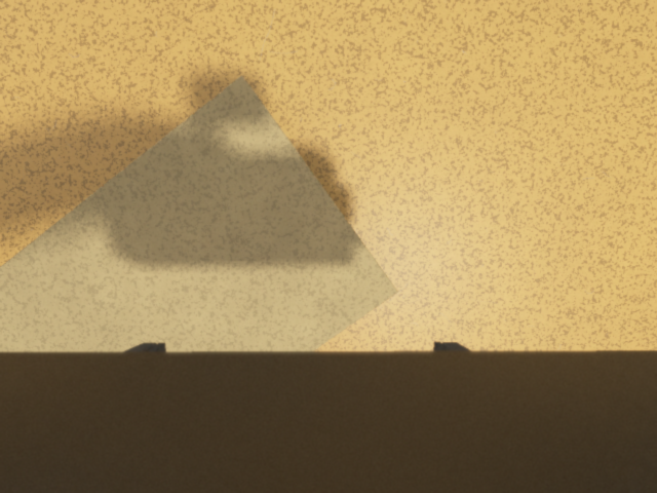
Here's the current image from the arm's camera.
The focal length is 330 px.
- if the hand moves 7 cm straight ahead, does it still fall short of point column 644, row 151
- Yes
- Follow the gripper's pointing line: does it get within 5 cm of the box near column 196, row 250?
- No
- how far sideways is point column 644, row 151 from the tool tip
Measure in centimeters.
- 24.4 cm to the right
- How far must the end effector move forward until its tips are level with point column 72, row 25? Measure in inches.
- 5.9 in
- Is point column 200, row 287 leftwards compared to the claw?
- Yes
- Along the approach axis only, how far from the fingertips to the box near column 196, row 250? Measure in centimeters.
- 10.7 cm
